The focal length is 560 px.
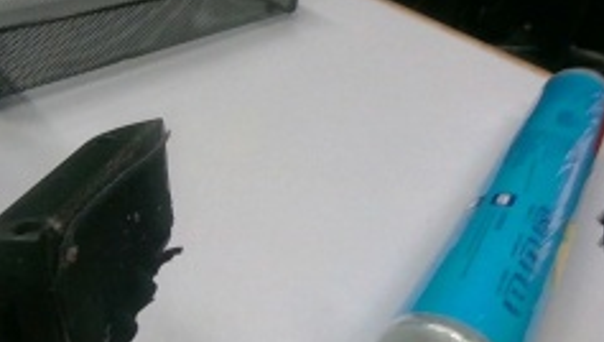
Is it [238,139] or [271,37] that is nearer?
[238,139]

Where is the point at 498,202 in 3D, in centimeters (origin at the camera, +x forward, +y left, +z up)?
(28.3, -10.2, -1.6)

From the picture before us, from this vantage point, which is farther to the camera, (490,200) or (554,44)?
(554,44)

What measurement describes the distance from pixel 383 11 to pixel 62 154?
0.396 metres

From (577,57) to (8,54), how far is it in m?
2.288

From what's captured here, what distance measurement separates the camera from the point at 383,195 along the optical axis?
1.200 feet

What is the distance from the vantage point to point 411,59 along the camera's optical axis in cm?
53.1

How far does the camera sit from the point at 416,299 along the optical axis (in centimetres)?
24.2

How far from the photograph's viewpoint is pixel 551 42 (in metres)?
2.220

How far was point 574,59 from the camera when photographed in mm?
2192

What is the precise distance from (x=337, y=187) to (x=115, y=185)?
0.300 meters

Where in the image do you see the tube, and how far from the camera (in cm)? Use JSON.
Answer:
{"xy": [521, 218], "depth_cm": 27.3}

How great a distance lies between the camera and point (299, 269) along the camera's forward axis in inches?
12.18

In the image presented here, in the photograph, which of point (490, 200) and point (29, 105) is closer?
point (490, 200)

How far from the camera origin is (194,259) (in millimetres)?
307

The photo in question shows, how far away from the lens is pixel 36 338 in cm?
6.5

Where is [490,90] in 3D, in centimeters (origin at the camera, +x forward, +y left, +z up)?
(49.9, -17.5, 7.4)

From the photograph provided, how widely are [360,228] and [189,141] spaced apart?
136 mm
